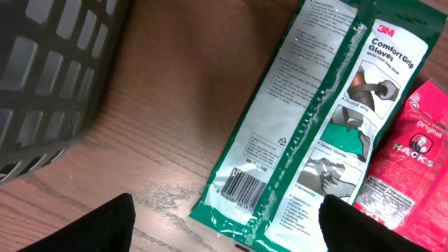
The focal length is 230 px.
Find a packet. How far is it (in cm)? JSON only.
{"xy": [357, 45], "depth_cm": 21.6}
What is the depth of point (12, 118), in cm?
11.8
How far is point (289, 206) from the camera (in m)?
0.22
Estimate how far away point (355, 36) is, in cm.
21.6
